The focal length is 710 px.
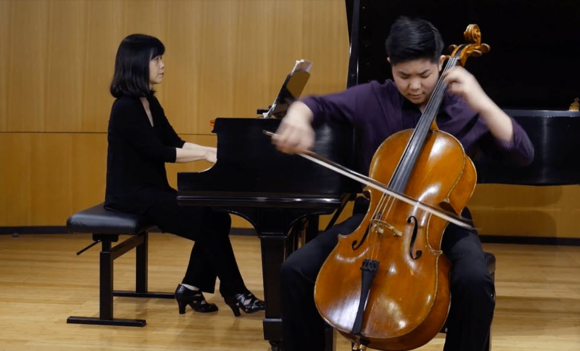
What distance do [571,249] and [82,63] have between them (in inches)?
133

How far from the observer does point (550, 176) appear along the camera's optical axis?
263 centimetres

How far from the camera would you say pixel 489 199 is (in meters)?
4.65

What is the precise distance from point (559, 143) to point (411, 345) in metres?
1.36

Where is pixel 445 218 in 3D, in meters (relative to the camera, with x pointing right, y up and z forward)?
(0.35, -0.10, 1.60)

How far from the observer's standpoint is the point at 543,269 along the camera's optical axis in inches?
154

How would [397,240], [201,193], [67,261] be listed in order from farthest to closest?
[67,261] > [201,193] > [397,240]

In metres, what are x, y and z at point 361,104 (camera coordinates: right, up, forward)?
(0.21, 0.21, 2.05)

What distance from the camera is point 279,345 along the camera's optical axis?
8.05ft

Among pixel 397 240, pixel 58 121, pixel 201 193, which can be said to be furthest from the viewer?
pixel 58 121

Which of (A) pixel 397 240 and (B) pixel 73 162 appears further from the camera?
(B) pixel 73 162

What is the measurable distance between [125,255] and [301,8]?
1.93 m

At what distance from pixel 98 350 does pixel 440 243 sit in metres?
1.37

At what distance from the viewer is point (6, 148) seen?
459 centimetres

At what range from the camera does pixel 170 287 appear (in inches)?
134

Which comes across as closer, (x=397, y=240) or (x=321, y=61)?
(x=397, y=240)

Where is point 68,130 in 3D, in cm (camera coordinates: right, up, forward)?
(-146, 29, 464)

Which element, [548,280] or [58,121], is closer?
[548,280]

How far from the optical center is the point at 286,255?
251 centimetres

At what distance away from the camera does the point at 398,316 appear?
156cm

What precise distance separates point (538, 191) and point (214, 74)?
226 centimetres

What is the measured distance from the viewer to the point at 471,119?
1.97 meters

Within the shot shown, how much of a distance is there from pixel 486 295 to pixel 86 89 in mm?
3555
